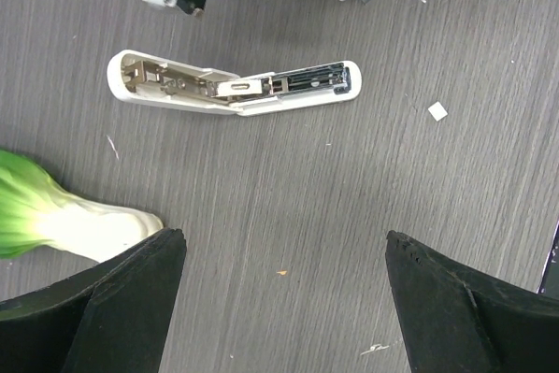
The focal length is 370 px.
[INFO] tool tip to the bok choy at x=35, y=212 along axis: 0.10 m.
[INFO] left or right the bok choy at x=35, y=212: Left.
